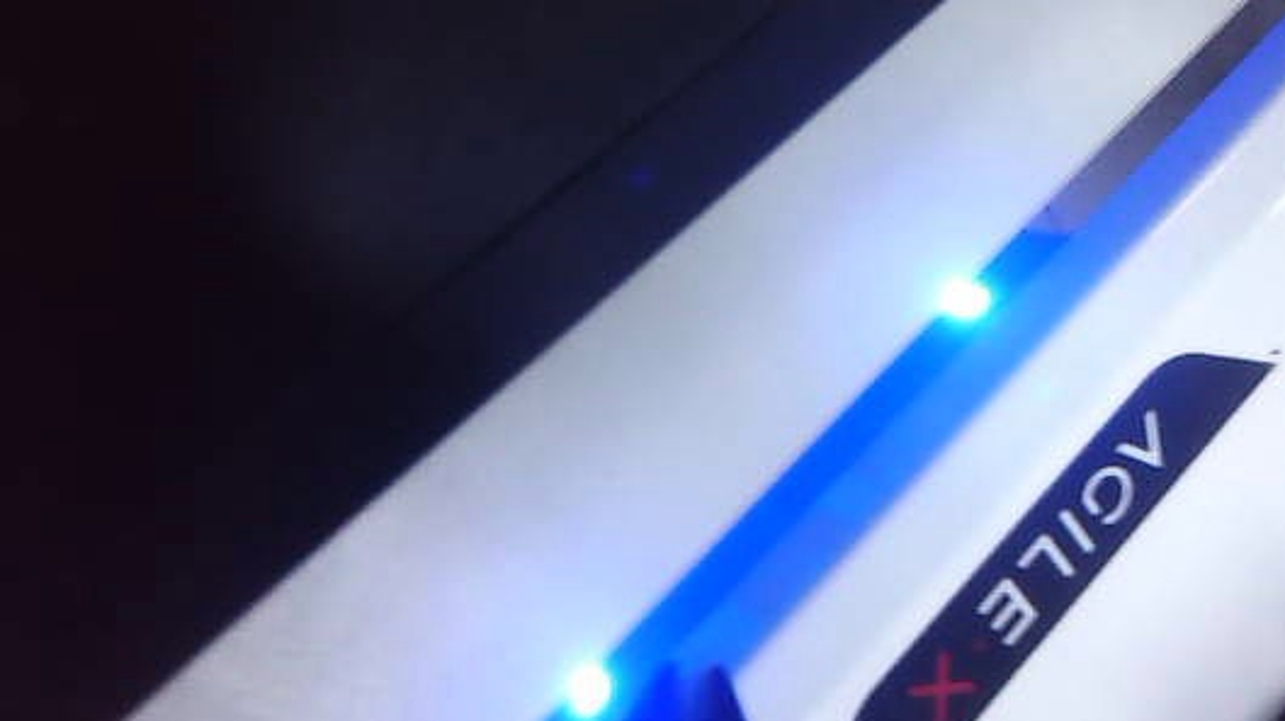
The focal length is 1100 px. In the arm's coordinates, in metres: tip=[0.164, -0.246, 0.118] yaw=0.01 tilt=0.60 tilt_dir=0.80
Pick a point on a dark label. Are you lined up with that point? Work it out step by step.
Dark label: pixel (1070, 559)
Where the gripper would land, going straight down: (482, 401)
Gap right in the picture ≈ 0.129 m
Gap up in the picture ≈ -0.047 m
Picture right, in the arm's axes = (cos(yaw), sin(yaw)) = (cos(0.01), sin(0.01)) = (1.000, 0.010)
Picture up, in the arm's axes = (-sin(yaw), cos(yaw)) = (-0.010, 1.000)
Move = gap right × picture right + gap up × picture up = 0.129 × (1.000, 0.010) + (-0.047) × (-0.010, 1.000) = (0.129, -0.046) m
New position = tip + move = (0.164, -0.246) + (0.129, -0.046) = (0.293, -0.292) m
Distance to move = √(0.129² + (-0.046)²) = 0.137 m
Lined up (within 0.02 m)? 0.137 ≥ 0.02, so no
